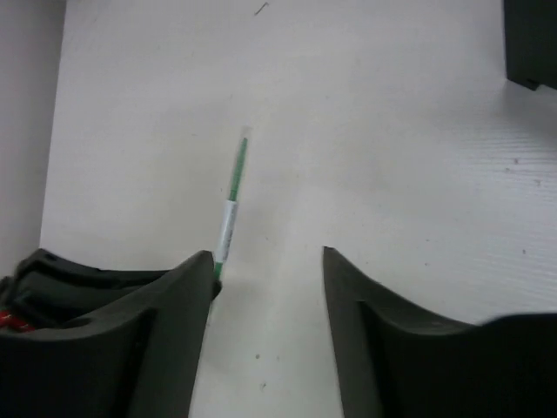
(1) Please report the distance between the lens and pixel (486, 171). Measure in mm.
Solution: About 232 mm
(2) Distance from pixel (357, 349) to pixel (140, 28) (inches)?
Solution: About 21 in
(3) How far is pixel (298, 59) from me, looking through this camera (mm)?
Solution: About 323 mm
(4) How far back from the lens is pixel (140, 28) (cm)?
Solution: About 48 cm
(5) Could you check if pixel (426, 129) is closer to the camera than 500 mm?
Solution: Yes
